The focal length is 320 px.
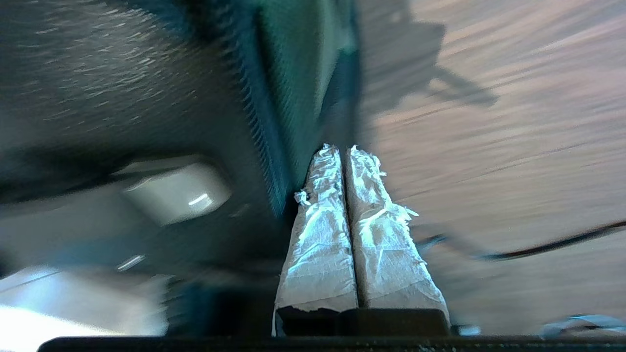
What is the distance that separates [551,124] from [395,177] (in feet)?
0.476

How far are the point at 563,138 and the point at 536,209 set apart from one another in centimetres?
12.1

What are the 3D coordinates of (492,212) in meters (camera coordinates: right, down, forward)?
(0.220, 0.042, 0.388)

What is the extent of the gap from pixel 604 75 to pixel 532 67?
55 mm

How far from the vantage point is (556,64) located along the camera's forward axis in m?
0.230

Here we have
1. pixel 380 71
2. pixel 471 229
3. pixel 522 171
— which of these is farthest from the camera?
pixel 471 229

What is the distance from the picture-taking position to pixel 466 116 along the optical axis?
0.273 metres

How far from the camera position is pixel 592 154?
0.298m

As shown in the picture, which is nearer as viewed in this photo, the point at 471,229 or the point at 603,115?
the point at 603,115

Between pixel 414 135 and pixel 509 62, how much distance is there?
0.304 feet

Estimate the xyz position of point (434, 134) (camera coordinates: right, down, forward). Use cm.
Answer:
(11.1, -4.1, 29.2)

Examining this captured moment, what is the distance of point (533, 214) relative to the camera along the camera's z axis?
0.384 metres

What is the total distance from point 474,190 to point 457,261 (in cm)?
19.8

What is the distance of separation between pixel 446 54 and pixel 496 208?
23.2cm

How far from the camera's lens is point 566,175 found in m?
0.324

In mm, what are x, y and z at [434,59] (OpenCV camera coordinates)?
(90, -88, 235)

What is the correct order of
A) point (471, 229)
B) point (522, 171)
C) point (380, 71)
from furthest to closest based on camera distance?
1. point (471, 229)
2. point (522, 171)
3. point (380, 71)

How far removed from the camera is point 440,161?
1.051 ft

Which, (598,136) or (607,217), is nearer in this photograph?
(598,136)

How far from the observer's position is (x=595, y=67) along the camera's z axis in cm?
23.0

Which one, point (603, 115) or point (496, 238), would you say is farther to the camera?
point (496, 238)

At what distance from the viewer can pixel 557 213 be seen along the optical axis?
0.379 metres

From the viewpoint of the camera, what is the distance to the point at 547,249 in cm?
43.5
